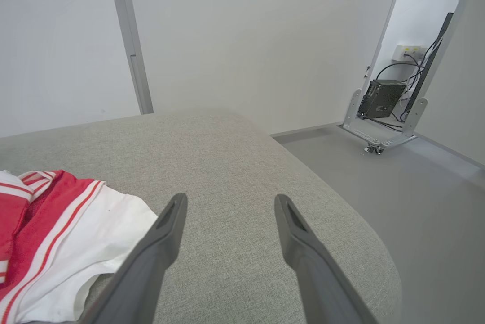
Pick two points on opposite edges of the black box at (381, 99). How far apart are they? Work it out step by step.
Real size: about 21.9 cm
Edges: (372, 119), (390, 80)
Apparent size = sqrt((390 - 372)^2 + (119 - 80)^2) = 43 px
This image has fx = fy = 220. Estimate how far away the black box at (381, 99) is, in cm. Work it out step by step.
Distance = focal length * real size / apparent size = 220 * 21.9 / 43 = 112.0 cm
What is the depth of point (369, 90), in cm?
114.3
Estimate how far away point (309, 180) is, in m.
0.322
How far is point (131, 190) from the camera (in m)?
0.271
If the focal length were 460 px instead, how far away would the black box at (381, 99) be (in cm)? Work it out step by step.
Distance = focal length * real size / apparent size = 460 * 21.9 / 43 = 234.3 cm
